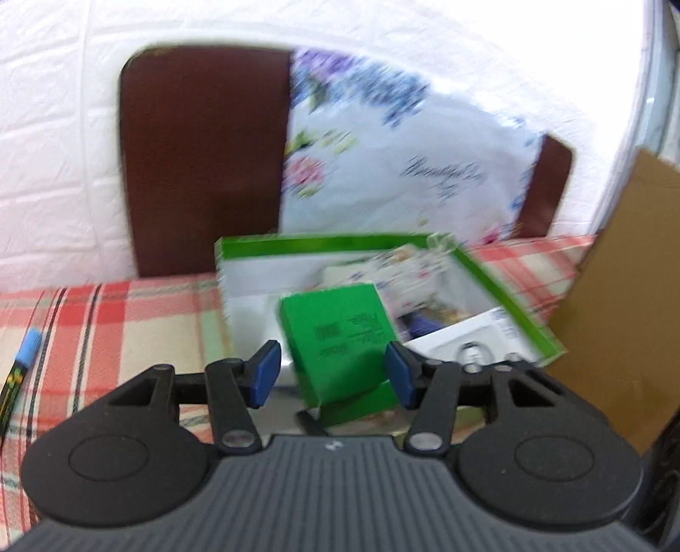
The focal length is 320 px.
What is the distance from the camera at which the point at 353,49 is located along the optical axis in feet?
0.929

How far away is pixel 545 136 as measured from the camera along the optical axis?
46.5 centimetres

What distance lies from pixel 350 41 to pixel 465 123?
194 mm

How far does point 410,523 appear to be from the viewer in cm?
3.8

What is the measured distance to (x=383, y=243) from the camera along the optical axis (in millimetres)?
344

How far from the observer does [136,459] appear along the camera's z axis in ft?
0.154

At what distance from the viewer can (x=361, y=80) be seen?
289mm

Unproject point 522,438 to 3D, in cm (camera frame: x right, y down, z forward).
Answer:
(4.2, 3.6, 5.4)

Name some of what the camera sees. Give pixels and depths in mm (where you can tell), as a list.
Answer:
- open green-rimmed box [507,296]: 296 mm
- cardboard sheet [625,297]
- blue-capped marker [21,370]
- floral plastic bag [404,161]: 372 mm
- small green carton [340,336]

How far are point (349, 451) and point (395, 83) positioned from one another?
357 mm

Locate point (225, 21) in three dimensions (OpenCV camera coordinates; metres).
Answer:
(-0.101, -0.239, 0.217)

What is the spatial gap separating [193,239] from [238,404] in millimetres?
285

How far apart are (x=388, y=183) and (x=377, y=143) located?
2.24 inches

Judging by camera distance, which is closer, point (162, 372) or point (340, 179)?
point (162, 372)

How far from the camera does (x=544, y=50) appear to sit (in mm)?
367

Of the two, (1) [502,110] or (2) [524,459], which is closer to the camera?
(2) [524,459]

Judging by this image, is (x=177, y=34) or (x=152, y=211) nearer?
(x=177, y=34)

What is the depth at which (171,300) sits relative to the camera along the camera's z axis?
0.298 m
